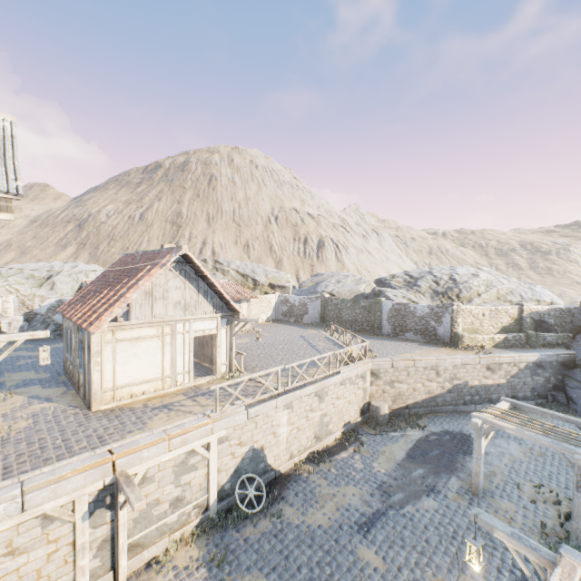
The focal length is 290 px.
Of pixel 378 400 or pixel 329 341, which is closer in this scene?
pixel 378 400

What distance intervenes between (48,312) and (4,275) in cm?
688

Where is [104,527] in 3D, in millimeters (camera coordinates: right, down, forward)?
(-4835, 6183, 7566)

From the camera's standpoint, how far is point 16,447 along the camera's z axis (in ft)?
26.7

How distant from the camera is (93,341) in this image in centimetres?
1025

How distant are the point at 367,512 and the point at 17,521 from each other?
9.83 metres

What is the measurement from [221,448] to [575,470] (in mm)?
11047

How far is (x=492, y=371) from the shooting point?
61.2 ft

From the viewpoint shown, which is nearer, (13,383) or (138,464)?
(138,464)

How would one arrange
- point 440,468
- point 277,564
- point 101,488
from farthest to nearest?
point 440,468, point 277,564, point 101,488

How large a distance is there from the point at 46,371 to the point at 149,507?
1034 cm

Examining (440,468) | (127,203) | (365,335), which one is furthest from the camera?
(127,203)

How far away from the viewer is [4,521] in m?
6.10

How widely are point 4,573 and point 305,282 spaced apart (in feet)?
109

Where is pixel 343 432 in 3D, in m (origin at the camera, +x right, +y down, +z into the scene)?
(2.74, 7.33, 14.99)

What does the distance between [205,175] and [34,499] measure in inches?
3262

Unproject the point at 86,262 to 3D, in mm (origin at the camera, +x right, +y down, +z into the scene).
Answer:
(-38498, -5230, 54875)

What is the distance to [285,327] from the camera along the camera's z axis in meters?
28.8

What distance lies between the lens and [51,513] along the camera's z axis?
6.71m

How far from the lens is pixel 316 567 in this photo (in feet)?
26.9

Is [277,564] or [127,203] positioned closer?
[277,564]

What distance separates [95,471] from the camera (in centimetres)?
727

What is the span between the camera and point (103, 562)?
7586 mm
